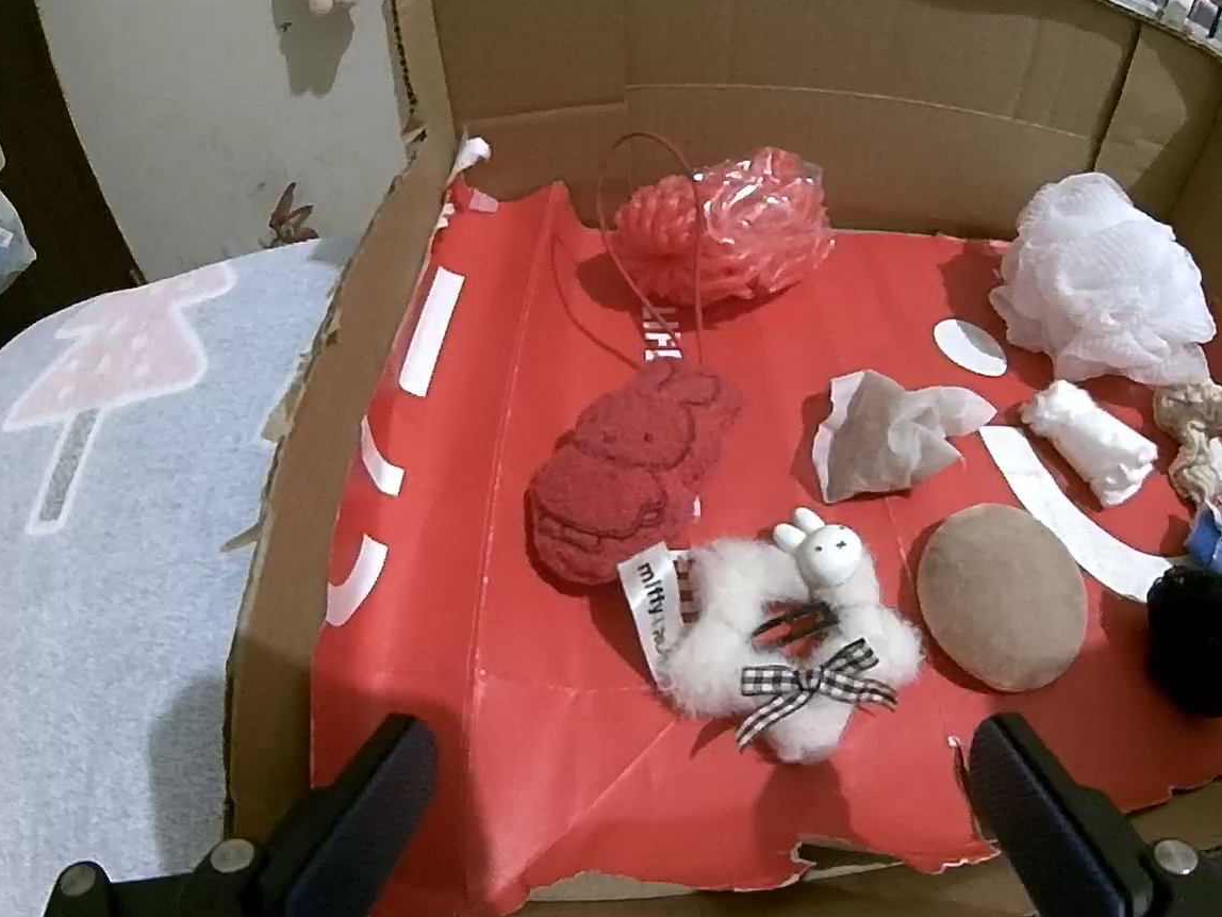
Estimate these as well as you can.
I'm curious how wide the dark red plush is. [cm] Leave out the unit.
4.0
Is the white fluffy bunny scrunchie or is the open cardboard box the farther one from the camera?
open cardboard box
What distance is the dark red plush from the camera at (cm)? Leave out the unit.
15.7
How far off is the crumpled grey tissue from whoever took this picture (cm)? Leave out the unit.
17.3
